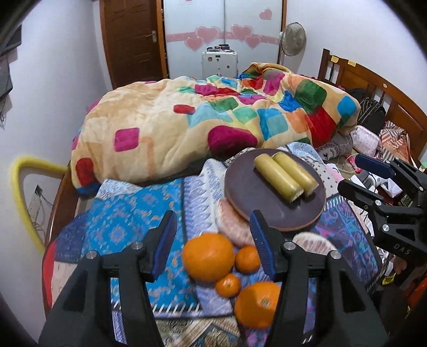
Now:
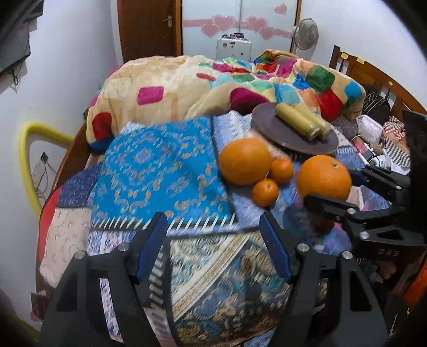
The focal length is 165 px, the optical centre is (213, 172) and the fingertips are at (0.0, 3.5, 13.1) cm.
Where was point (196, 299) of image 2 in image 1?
out of view
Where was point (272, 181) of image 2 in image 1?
[235, 277]
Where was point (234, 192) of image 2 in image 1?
[199, 285]
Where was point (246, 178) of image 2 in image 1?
[208, 277]
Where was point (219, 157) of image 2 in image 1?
[183, 253]
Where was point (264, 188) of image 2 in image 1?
[225, 286]
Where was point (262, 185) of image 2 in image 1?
[224, 284]
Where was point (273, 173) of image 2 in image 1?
[238, 267]
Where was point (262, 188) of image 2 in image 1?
[224, 286]
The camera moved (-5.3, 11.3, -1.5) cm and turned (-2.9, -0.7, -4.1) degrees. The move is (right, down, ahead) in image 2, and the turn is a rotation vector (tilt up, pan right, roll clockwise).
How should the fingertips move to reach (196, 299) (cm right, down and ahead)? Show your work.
Match in image 1: out of view, so can't triangulate
Estimated depth ≈ 12.1 cm
Right of the camera ≈ -1.7 cm
Down from the camera ≈ 12.2 cm
Offset = (right, down, depth) - fingertips = (-1.7, 12.2, 12.1) - (0.0, 3.5, 13.1) = (-1.7, 8.7, -1.0) cm
Between the fingers? no
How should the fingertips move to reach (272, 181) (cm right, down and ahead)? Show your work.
Match in image 1: (235, 277)
Lens distortion: too large to triangulate
Estimated depth ≈ 19.4 cm
Right of the camera ≈ 7.3 cm
Down from the camera ≈ 1.2 cm
Offset = (right, down, depth) - fingertips = (7.3, 1.2, 19.4) - (0.0, 3.5, 13.1) = (7.3, -2.3, 6.3) cm
Between the fingers? no
